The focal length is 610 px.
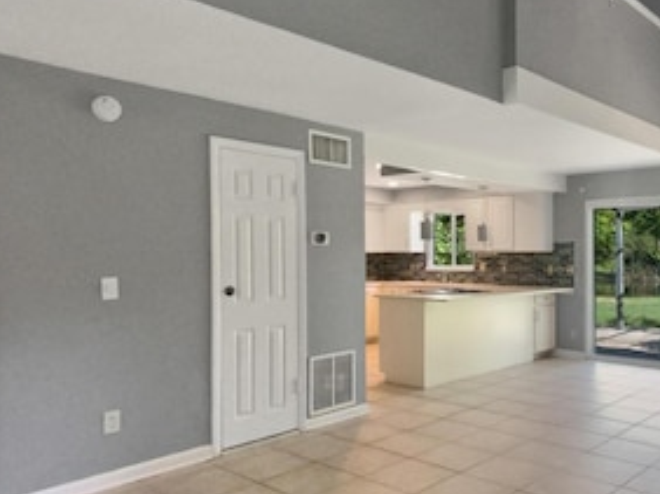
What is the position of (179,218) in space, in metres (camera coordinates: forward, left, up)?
(4.10, 0.87, 0.15)

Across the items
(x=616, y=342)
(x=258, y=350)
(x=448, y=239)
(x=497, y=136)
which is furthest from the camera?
(x=448, y=239)

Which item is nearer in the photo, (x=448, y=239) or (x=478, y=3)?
(x=478, y=3)

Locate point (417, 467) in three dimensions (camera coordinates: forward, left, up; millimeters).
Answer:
(3665, -564, -1378)

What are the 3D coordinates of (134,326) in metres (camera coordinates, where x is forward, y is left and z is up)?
(3.90, 1.09, -0.49)

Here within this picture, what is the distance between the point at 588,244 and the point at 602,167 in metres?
1.04

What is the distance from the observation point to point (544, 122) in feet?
15.3

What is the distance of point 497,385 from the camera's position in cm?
591

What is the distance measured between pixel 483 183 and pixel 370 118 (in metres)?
2.78

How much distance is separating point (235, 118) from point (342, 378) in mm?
2103

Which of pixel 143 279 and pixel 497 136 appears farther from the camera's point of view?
pixel 497 136

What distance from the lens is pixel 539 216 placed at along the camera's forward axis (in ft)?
25.0

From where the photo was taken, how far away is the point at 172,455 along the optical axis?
13.0 feet

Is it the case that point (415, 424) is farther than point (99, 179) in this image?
Yes

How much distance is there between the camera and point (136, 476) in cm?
382

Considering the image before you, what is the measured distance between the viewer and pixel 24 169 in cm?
358

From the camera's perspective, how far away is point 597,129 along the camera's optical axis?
4.84 meters

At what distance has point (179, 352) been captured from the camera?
4071mm

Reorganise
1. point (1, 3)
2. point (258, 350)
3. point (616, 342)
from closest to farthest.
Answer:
point (1, 3)
point (258, 350)
point (616, 342)

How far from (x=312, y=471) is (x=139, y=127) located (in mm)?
2282

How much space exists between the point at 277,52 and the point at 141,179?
1.18 meters

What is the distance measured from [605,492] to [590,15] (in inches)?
146

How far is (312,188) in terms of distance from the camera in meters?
4.80
